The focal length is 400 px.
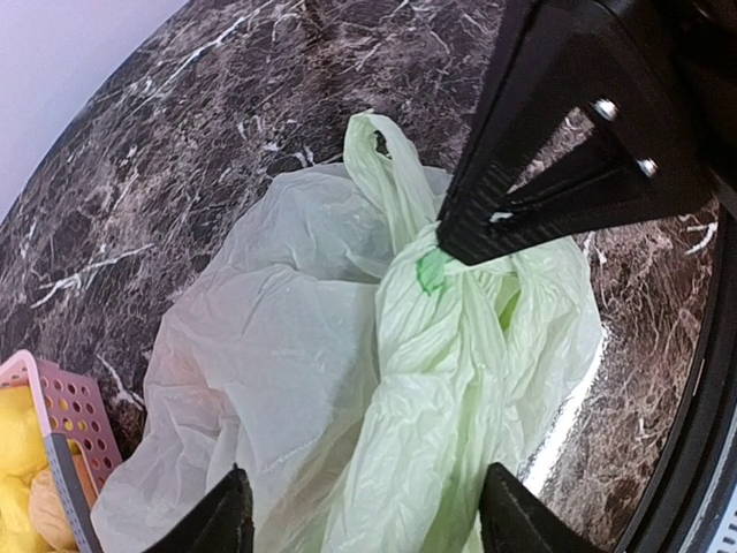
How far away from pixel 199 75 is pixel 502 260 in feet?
1.318

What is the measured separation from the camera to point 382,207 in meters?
0.162

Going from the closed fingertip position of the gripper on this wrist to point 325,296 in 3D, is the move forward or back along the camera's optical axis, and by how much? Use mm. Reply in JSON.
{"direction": "forward", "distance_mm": 46}

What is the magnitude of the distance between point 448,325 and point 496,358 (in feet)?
0.057

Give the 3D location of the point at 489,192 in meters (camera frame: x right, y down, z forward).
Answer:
(0.034, -0.022, 0.098)

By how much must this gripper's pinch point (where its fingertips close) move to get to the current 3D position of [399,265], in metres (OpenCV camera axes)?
(0.010, -0.058, 0.026)

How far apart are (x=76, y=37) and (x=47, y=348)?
0.399 m

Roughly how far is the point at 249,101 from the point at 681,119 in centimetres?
35.9

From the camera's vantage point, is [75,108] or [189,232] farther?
[75,108]

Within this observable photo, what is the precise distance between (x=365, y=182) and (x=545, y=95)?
0.338ft

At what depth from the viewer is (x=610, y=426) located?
21.0 cm

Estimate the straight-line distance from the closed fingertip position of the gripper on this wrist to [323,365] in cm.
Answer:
4.5

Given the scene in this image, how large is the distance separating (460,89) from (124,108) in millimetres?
371

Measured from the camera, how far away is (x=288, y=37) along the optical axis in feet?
1.223

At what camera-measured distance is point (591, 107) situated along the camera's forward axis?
72 mm

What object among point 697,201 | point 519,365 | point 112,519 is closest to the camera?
point 697,201

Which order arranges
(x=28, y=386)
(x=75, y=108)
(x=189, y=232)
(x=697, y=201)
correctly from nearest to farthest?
(x=697, y=201) < (x=28, y=386) < (x=189, y=232) < (x=75, y=108)

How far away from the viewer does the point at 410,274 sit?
0.116 m

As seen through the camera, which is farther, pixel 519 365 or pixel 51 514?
pixel 51 514

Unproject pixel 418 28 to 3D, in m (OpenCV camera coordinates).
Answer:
(0.062, -0.260, 0.352)

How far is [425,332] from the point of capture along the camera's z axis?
0.108 metres

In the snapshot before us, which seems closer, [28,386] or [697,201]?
[697,201]

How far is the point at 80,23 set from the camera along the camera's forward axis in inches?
13.93

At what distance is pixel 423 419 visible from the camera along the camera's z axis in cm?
9.3

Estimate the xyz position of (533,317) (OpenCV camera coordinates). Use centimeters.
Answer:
(5.7, 1.3, 11.9)

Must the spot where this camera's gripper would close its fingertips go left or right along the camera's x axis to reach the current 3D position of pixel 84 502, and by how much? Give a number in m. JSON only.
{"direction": "left", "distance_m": 0.165}

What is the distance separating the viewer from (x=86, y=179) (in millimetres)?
350
